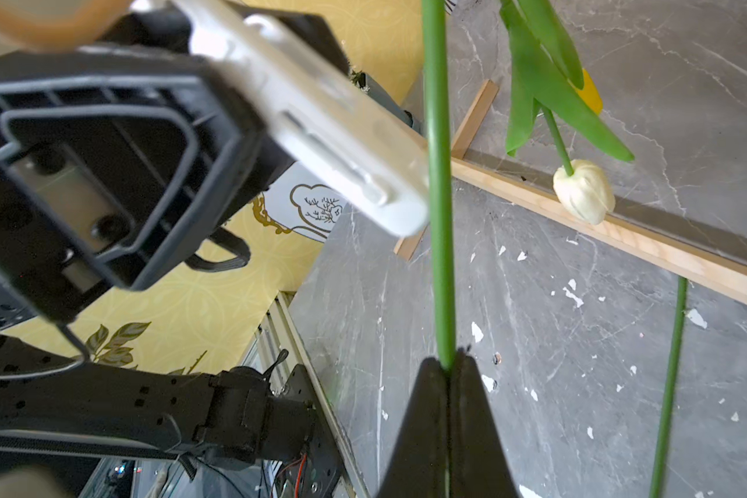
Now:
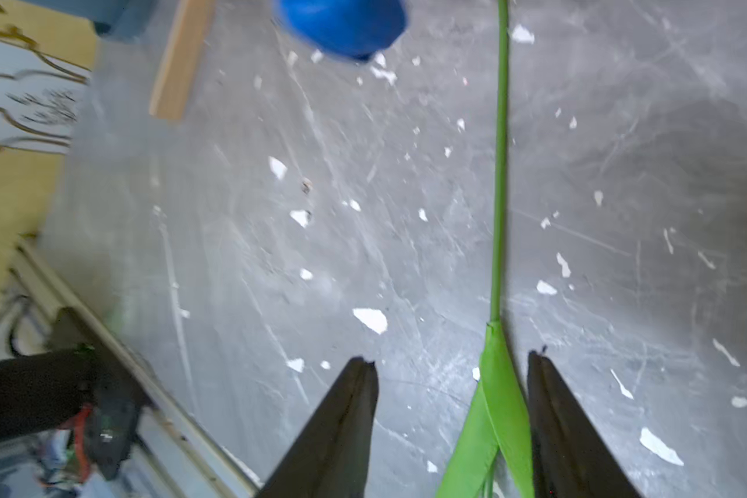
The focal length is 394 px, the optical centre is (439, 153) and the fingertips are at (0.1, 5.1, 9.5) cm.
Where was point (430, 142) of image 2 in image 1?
[605, 373]
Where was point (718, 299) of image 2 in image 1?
out of view
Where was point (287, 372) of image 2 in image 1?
out of view
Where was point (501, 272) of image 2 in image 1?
out of view
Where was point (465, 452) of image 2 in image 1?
out of view
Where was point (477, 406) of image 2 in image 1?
out of view
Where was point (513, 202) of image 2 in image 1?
[671, 461]
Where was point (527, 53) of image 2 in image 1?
[699, 336]
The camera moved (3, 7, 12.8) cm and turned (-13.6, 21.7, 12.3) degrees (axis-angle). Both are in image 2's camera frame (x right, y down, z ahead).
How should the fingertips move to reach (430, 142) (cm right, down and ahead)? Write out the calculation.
Same point in image 1: (605, 373)
Lens distortion: small, but non-square pixels can throw off triangulation
Depth ~ 24.5 cm
Right of the camera = (x - centre x) * depth / focal length = (430 - 439) * 24.5 / 394 = -0.6 cm
Down from the camera = (y - centre y) * depth / focal length = (142 - 153) * 24.5 / 394 = -0.7 cm
Offset = (right, down, depth) - fingertips = (-0.6, -0.7, 24.5) - (0.1, 5.1, 9.5) = (-0.7, -5.8, 15.0) cm
Would closing now pinch that exact spot? no
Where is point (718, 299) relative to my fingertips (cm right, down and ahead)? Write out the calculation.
Same point in image 1: out of view, so can't triangulate
Depth ~ 16.2 cm
Right of the camera ~ 11.5 cm
Down from the camera ~ 5.6 cm
Offset = (right, down, depth) - fingertips = (11.5, 5.6, 16.2) - (0.1, 5.1, 9.5) = (11.4, 0.5, 6.7) cm
Would closing now pinch that exact spot? no
